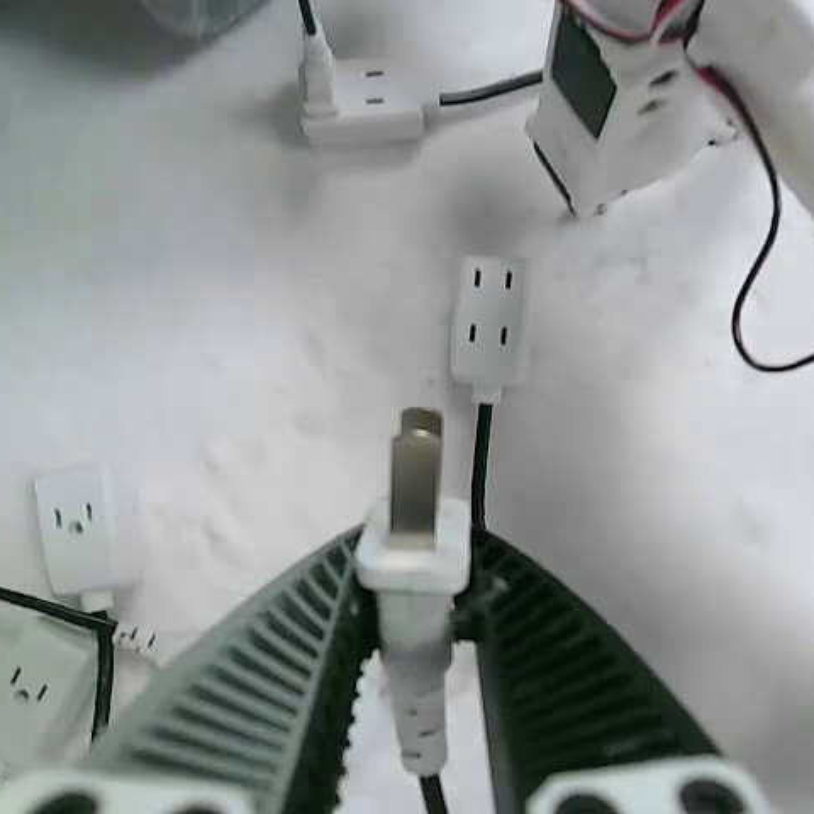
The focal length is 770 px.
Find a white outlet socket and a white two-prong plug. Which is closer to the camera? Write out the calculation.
White outlet socket: at (489, 323), depth ≈ 29.8 cm
White two-prong plug: at (411, 529), depth ≈ 11.3 cm
Compare the depths: 11.3 < 29.8
Closer to the camera: white two-prong plug
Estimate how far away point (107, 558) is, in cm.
28.4
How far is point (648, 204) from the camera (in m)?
0.299
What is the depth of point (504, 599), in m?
0.111
